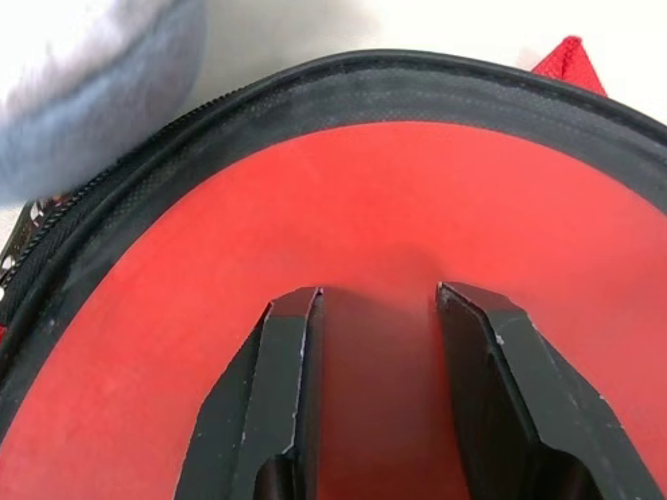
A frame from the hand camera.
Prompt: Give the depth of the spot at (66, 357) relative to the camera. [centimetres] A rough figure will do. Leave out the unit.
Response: 10

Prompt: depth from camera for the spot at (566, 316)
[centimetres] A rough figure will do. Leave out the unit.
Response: 10

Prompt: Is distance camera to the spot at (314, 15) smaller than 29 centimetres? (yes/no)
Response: yes

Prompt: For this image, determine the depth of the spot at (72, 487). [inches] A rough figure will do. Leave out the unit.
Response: 3

